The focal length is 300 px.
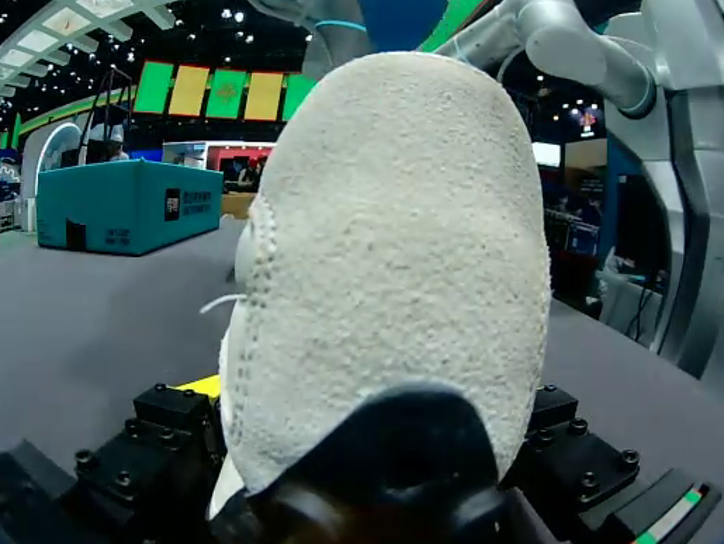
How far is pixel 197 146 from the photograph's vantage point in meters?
4.893

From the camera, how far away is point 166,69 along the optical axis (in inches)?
167.04

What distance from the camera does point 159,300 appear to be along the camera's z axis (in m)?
0.226

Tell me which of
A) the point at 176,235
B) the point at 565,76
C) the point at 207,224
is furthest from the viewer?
the point at 207,224

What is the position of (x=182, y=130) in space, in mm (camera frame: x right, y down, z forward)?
(-3737, -2906, 4815)

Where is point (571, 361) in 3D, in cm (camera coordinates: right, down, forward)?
(16.7, 7.3, 18.7)

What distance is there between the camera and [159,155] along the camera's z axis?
4.735 meters

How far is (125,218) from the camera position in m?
0.328

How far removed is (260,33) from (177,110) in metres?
2.337

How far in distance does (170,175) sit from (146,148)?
20.913ft

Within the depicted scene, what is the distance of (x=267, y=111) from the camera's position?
528.1 cm

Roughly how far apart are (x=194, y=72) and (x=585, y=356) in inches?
283.06

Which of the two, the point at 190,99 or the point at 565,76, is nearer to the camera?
the point at 565,76

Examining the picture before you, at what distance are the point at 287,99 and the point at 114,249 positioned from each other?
630.3cm

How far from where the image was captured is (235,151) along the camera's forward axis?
4.933 meters

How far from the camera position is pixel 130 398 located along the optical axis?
105 millimetres

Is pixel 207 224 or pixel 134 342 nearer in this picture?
pixel 134 342
